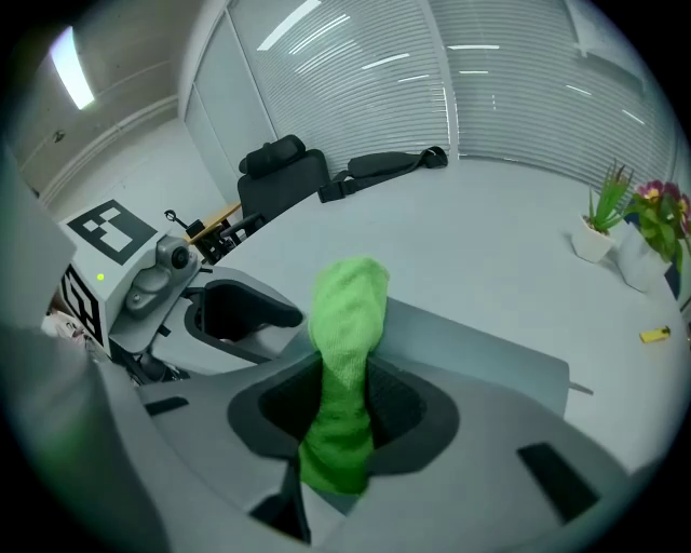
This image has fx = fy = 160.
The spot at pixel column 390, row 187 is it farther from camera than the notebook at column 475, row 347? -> yes
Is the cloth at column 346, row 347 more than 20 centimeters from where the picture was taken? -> no
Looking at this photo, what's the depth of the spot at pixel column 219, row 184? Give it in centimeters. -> The spot at pixel column 219, row 184 sits about 205.9 centimeters away.
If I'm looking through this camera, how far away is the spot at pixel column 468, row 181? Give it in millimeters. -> About 318 millimeters.
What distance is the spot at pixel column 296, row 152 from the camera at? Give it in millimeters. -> Roughly 803 millimeters.
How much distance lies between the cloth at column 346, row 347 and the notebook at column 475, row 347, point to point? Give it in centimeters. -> Roughly 9.1 centimeters in a straight line.
